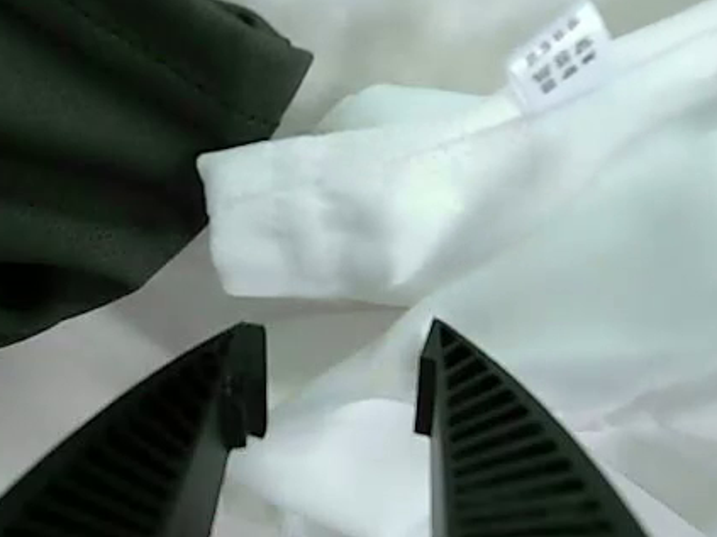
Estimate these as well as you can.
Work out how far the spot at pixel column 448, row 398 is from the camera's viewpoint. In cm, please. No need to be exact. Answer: 11
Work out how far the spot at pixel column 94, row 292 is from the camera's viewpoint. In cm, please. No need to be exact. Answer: 14
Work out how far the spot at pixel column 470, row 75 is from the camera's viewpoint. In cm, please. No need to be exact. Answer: 14
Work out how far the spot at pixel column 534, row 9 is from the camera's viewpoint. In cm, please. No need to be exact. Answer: 13
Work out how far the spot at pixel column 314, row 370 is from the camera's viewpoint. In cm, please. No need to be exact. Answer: 18
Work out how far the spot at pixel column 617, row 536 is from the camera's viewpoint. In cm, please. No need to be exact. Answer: 9
